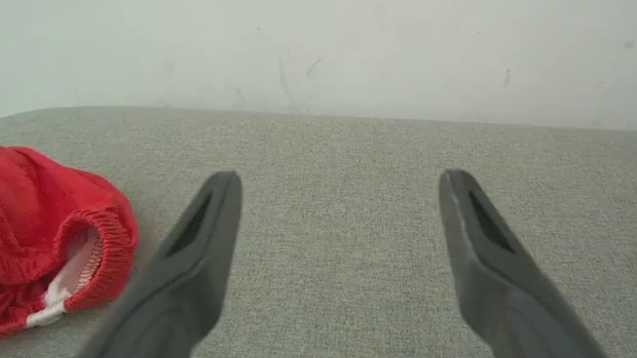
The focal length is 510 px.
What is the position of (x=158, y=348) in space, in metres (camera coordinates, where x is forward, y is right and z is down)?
(0.072, -0.021, 0.022)

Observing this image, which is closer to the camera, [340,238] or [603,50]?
[340,238]

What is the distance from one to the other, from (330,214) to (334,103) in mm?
300

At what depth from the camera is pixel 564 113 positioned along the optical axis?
0.57 m

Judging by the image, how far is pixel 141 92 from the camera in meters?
0.65

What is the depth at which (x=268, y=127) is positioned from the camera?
1.498 ft

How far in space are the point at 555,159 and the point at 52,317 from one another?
0.35m

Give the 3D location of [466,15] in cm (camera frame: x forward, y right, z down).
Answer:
(52.2, 16.0, -17.6)

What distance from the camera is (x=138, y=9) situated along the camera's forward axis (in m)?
0.58

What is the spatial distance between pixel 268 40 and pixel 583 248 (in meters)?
0.41

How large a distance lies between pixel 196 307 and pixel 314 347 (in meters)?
0.19

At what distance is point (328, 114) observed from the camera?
625mm

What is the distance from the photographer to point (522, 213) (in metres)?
0.33

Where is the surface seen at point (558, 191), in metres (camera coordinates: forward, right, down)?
(0.352, 0.170, 0.009)

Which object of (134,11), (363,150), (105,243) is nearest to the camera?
(105,243)

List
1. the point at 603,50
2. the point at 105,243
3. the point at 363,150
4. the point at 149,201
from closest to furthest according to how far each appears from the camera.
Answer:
the point at 105,243 → the point at 149,201 → the point at 363,150 → the point at 603,50

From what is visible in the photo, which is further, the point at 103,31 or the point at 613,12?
the point at 103,31

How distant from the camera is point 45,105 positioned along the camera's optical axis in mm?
683

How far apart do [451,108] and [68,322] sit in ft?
1.48

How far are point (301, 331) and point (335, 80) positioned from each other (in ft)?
1.26

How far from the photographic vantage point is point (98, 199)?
0.31m

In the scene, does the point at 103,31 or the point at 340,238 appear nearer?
the point at 340,238

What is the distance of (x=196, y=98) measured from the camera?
0.64 meters
